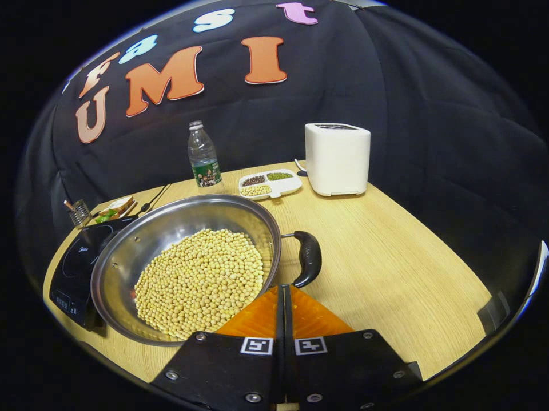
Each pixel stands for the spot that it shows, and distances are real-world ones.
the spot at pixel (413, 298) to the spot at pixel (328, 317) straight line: 14.5 cm
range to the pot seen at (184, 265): 22.8 cm
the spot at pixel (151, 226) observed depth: 25.8 cm
